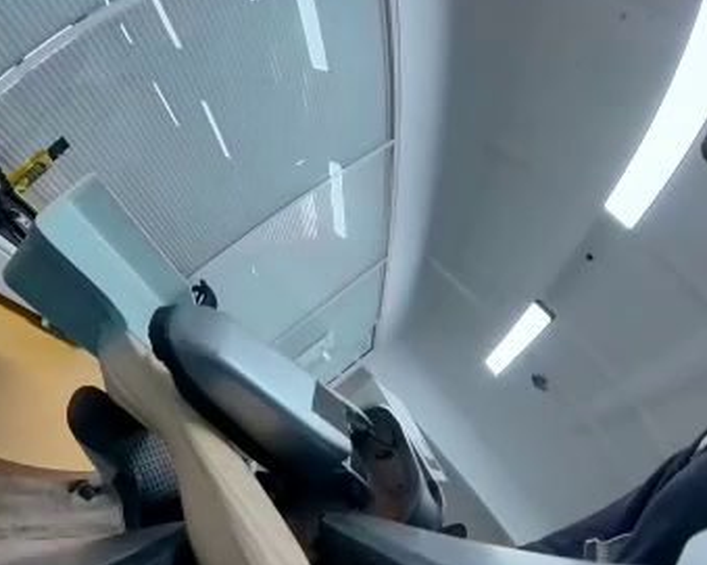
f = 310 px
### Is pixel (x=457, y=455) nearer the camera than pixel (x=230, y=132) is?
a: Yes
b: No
b

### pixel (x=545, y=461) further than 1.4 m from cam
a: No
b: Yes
b

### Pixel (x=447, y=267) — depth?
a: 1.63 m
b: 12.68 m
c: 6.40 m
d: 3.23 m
d

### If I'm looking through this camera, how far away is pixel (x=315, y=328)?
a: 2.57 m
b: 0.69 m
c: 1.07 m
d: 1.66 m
a

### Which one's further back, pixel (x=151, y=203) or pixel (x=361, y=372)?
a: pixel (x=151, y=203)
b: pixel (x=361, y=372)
b

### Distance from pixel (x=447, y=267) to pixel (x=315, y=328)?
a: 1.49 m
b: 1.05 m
a

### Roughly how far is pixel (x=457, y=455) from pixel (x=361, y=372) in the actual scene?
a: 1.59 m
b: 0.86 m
a

